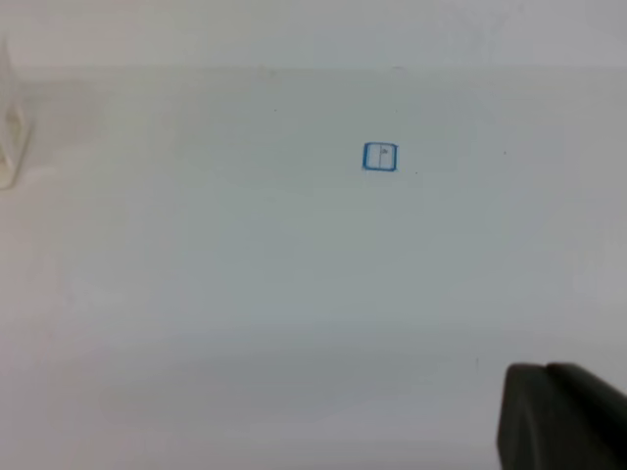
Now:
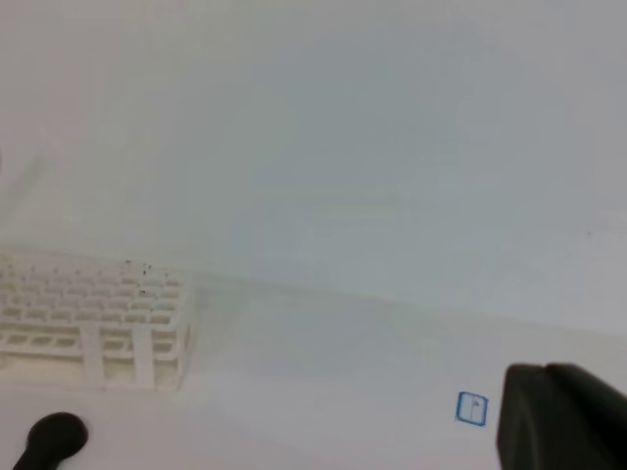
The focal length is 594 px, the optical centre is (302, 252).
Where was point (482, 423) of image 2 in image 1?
[392, 168]
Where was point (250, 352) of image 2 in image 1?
[105, 137]
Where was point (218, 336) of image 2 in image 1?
[62, 125]
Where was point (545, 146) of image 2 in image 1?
out of view
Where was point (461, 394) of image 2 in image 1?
[367, 145]
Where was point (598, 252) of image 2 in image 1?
out of view
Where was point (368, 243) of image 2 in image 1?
out of view
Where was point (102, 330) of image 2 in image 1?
out of view
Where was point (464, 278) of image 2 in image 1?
[358, 21]
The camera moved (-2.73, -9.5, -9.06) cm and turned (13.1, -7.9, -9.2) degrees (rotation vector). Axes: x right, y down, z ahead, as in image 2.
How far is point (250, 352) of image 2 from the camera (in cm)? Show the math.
Same point in image 1: (105, 137)
Lens distortion: small
With the camera's turn undone = (105, 137) rotated by (-13.1, 7.9, 9.2) degrees = (205, 253)
Disparity in y = 253 - 352 = -99 px
Pixels from centre = 253 - 252 = 1 px
Depth = (focal length * move down - pixels from centre * move ahead) / disparity = (594 * (-9.5) - 1 * (-9.06)) / (-99) = (-5643 - (-9.06)) / (-99) = -5633.94 / (-99) = 56.9 cm
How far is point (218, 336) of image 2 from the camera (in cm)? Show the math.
Same point in image 1: (62, 125)
Lens distortion: small
With the camera's turn undone = (62, 125) rotated by (-13.1, 7.9, 9.2) degrees = (169, 237)
Disparity in y = 237 - 336 = -99 px
Pixels from centre = 237 - 252 = -15 px
Depth = (focal length * move down - pixels from centre * move ahead) / disparity = (594 * (-9.5) - (-15) * (-9.06)) / (-99) = (-5643 - 135.9) / (-99) = -5778.9 / (-99) = 58.4 cm
